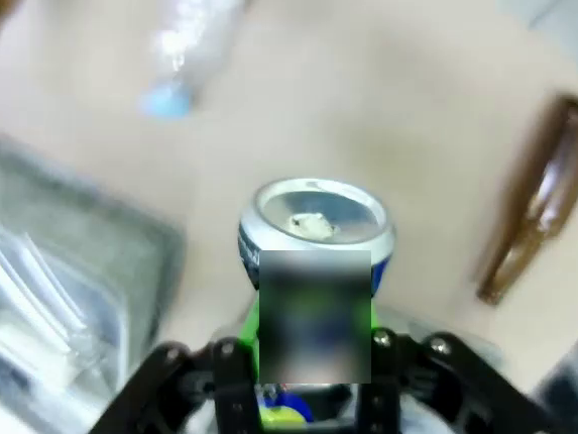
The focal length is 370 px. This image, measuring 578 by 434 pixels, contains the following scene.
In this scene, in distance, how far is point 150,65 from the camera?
0.256 m

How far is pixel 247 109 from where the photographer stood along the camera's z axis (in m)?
0.270

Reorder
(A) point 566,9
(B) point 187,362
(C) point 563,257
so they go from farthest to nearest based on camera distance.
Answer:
(C) point 563,257
(A) point 566,9
(B) point 187,362

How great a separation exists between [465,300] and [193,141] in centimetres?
27.1

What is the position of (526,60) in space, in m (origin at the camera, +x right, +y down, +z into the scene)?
(0.182, -0.122, 0.223)

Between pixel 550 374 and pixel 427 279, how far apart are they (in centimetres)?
21.1

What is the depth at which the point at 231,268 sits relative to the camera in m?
0.322

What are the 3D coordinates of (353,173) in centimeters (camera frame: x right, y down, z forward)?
(5.0, -3.4, 27.8)

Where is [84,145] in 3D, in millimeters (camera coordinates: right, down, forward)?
(-185, -63, 291)

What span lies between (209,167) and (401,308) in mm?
206

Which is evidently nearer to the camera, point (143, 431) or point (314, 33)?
point (143, 431)

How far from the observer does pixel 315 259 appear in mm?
114

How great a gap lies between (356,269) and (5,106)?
15.14 inches

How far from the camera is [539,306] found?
0.942ft

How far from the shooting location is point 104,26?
248 millimetres

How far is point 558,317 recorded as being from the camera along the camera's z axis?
28.7 cm

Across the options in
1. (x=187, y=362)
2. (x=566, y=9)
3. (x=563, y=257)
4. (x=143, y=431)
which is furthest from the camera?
(x=563, y=257)

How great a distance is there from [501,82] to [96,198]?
358 millimetres

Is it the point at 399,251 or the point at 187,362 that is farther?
the point at 399,251

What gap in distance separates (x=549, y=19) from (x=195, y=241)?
35.4 cm

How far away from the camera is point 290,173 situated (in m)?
0.284

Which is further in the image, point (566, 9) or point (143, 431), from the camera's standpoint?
point (566, 9)

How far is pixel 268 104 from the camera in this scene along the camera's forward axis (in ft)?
0.878
